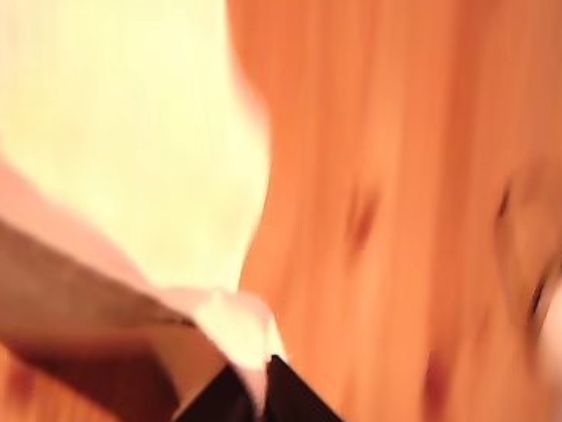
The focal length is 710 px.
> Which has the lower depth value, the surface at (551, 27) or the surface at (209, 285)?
The surface at (209, 285) is closer.
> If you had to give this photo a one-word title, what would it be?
Cloth
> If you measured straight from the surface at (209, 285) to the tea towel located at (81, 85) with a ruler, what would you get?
Just about 10.8 cm.
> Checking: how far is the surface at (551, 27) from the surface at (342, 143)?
I get 27.9 cm.
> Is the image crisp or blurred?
Blurred
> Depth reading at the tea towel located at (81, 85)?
Maybe 26.9 cm.
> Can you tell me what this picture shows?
A blurry close-up shows a pale, cloth-like sheet pinched by dark gripper tips over an orange-brown wooden surface, with part of a whitish object at the right edge.
